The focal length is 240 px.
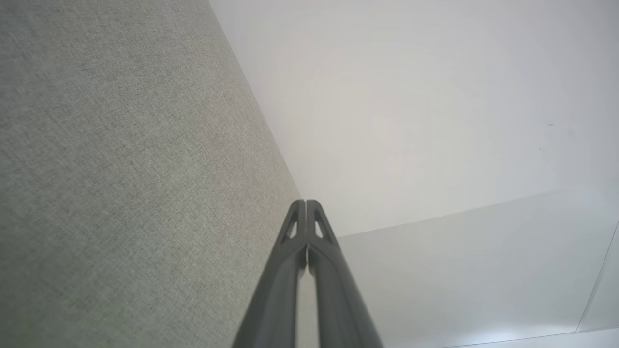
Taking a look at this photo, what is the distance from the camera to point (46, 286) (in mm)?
110

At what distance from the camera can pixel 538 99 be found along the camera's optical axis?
0.53 metres

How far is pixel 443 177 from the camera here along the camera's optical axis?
693mm

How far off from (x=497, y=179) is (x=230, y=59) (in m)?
0.76

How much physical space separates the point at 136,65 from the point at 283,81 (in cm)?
45.8

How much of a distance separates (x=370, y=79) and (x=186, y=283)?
569mm

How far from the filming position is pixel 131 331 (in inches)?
5.53

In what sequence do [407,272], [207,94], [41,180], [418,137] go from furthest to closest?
1. [407,272]
2. [418,137]
3. [207,94]
4. [41,180]

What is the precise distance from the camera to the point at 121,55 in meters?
0.18

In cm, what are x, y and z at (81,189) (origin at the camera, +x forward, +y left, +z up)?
(13.4, 13.2, -1.2)

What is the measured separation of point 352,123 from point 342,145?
0.07 m

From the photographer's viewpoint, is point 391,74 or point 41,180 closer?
point 41,180

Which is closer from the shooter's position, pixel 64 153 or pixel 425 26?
pixel 64 153

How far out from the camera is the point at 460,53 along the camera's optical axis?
20.98 inches

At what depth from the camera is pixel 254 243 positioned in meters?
0.27

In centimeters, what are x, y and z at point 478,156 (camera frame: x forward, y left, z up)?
(64.8, -47.1, 3.4)

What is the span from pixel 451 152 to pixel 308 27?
1.637ft

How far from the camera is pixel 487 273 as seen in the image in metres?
0.76

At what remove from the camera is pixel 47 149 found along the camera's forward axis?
0.400 ft

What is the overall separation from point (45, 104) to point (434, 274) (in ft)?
3.20

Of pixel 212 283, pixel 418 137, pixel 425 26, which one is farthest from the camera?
pixel 418 137

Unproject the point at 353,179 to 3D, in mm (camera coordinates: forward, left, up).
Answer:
(732, -140, -32)
